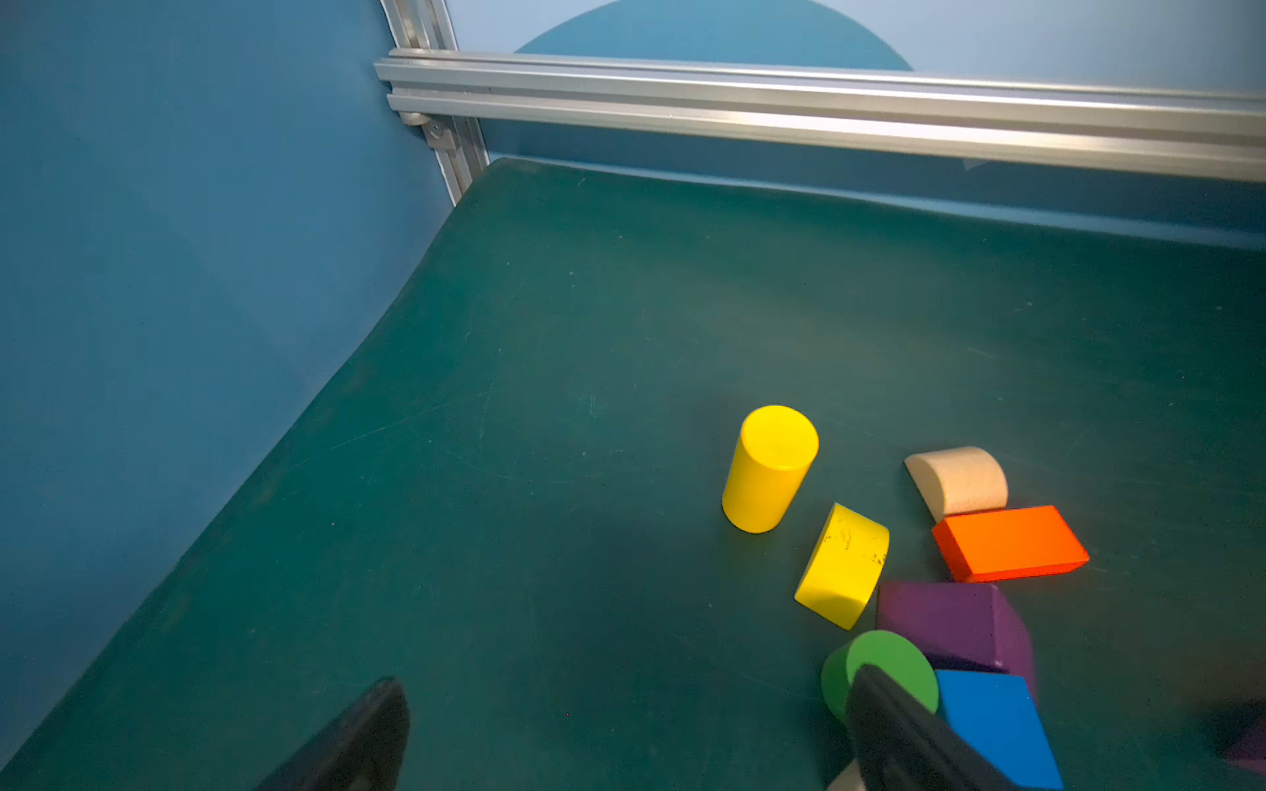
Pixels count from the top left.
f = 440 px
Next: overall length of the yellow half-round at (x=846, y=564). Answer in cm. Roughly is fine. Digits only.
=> 5
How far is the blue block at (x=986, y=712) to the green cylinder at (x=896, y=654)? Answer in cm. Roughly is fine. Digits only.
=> 3
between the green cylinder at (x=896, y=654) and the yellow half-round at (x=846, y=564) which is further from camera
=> yellow half-round
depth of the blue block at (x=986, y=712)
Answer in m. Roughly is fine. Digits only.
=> 0.15
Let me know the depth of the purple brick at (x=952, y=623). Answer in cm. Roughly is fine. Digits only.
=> 17
